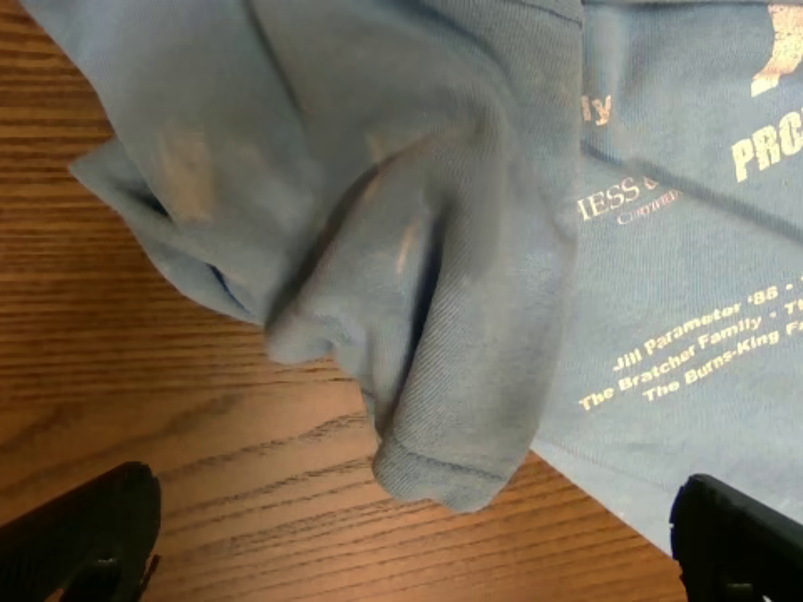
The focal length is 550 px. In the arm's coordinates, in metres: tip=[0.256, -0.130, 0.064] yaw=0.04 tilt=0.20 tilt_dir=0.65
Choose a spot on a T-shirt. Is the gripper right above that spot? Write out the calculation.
T-shirt: at (579, 208)
Where the gripper would land: (392, 398)
Error right in the picture ~ 0.057 m
Error up in the picture ~ 0.038 m
Picture right, in the arm's axes = (cos(yaw), sin(yaw)) = (cos(0.04), sin(0.04)) = (0.999, 0.040)
Picture up, in the arm's axes = (-sin(yaw), cos(yaw)) = (-0.040, 0.999)
Move = error right * picture right + error up * picture up = 0.057 * (0.999, 0.040) + 0.038 * (-0.040, 0.999) = (0.055, 0.040) m
Goal = tip + move = (0.256, -0.130) + (0.055, 0.040) = (0.311, -0.090) m
Length of the move = sqrt(0.055**2 + 0.040**2) = 0.068 m
Lined up (within 0.02 m)? 0.068 >= 0.02, so no
